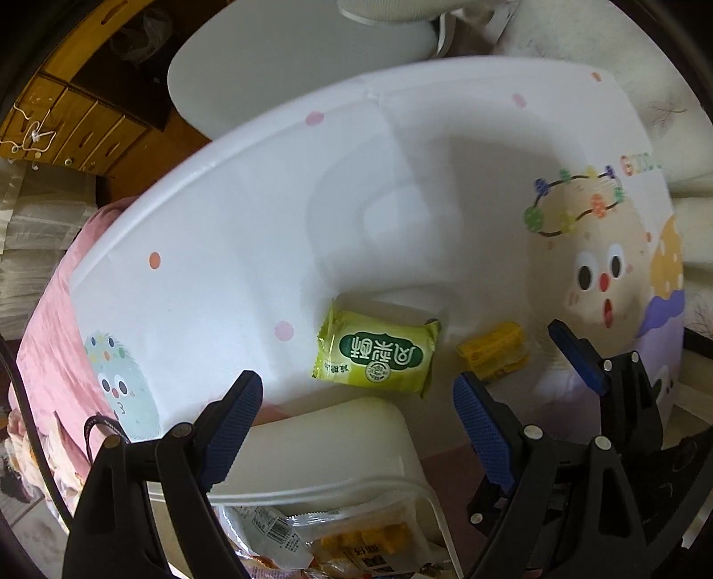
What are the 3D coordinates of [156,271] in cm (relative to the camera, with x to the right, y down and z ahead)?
(-14.7, -2.3, 16.4)

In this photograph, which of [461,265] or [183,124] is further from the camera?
[183,124]

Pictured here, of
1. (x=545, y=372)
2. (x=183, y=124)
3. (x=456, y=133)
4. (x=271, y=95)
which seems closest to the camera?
(x=456, y=133)

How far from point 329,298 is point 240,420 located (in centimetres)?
8.9

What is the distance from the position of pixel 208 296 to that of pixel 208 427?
11.3cm

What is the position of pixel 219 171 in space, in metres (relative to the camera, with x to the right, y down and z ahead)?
(-0.090, -0.087, 0.152)

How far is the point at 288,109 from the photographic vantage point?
144 millimetres

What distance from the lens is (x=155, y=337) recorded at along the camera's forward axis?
0.171m

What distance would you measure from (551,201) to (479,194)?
0.059 metres

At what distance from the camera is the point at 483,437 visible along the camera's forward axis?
8.1 centimetres

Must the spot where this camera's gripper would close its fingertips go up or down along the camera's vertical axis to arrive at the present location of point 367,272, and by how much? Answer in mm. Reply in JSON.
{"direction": "up", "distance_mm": 52}

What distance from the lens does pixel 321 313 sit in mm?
162

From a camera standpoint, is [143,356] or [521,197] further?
[143,356]

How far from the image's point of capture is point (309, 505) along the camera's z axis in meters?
0.174

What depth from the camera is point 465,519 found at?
7.30 inches

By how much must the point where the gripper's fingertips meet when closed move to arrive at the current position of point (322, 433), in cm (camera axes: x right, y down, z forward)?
(-1.7, 3.4, 0.3)

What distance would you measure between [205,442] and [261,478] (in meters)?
0.047

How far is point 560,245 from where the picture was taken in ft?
0.489

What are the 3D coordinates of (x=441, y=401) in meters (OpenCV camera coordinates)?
(0.057, 0.066, 0.167)

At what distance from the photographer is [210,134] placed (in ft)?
1.133

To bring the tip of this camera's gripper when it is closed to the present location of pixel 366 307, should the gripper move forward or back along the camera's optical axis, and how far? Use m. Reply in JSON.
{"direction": "forward", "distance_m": 0.030}

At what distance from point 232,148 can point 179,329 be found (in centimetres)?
13.2

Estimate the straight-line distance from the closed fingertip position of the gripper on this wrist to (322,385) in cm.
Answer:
4.7

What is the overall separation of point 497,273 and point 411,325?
6.6cm

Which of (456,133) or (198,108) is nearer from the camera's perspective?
(456,133)

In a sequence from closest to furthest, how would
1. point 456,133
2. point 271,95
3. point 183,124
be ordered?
point 456,133, point 271,95, point 183,124

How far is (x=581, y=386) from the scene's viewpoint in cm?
16.3
